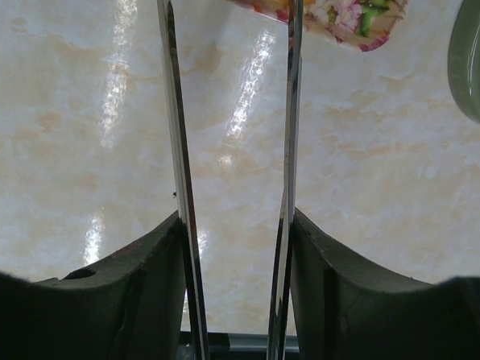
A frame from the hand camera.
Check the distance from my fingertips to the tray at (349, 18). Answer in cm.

14.7

